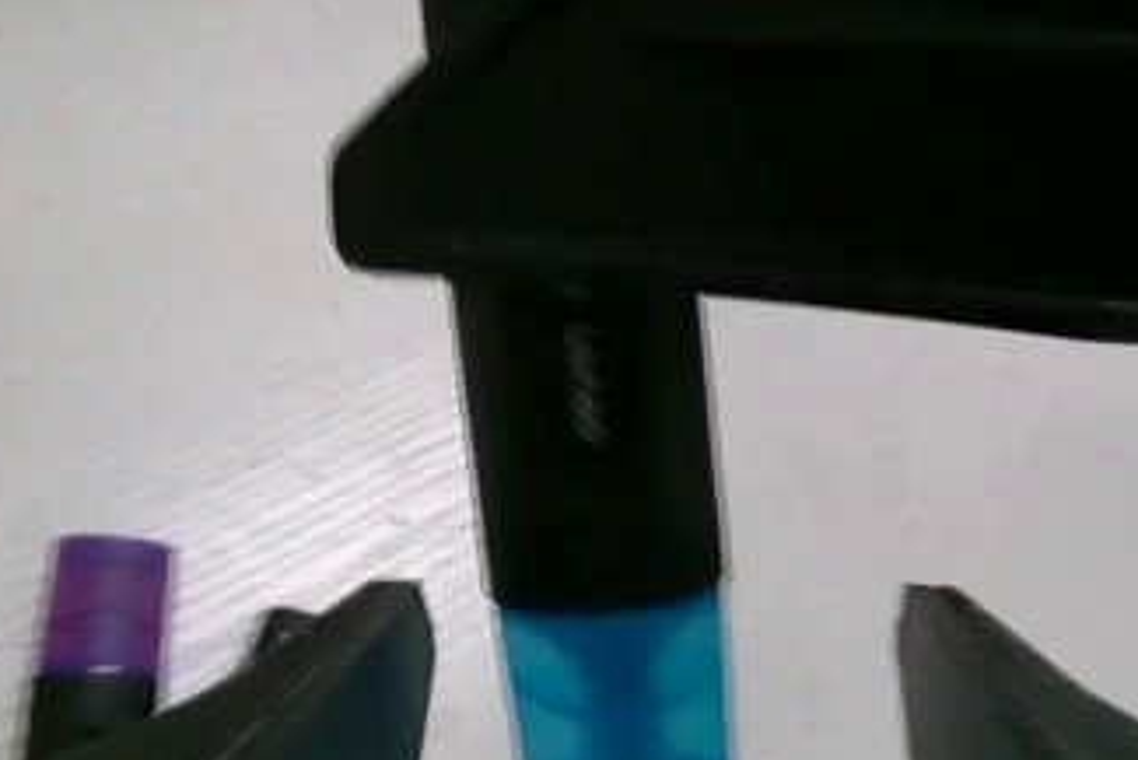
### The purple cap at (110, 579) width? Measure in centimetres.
2.5 cm

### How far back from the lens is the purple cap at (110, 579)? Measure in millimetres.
300 mm

